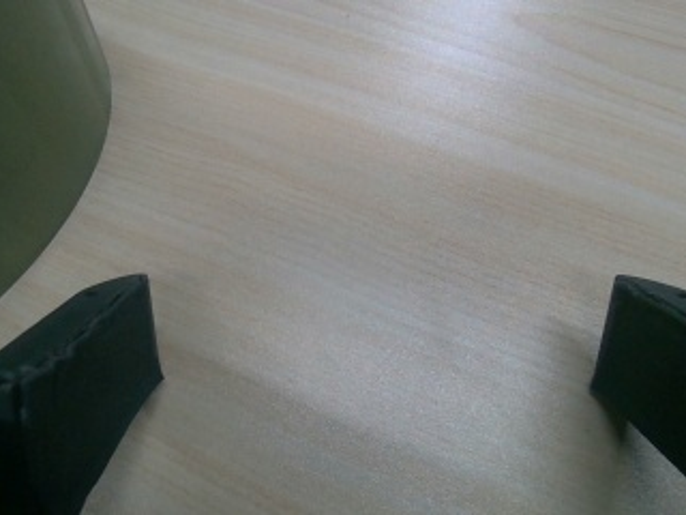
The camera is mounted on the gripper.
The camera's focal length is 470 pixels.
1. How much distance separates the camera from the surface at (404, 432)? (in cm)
Approximately 9.7 centimeters.
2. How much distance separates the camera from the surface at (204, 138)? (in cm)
Approximately 13.1 centimeters.
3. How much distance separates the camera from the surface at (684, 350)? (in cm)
Approximately 6.8 centimeters.
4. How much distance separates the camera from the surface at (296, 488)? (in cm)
Approximately 9.1 centimeters.
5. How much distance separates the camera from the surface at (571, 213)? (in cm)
Approximately 12.2 centimeters.
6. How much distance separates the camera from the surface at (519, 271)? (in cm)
Approximately 11.4 centimeters.
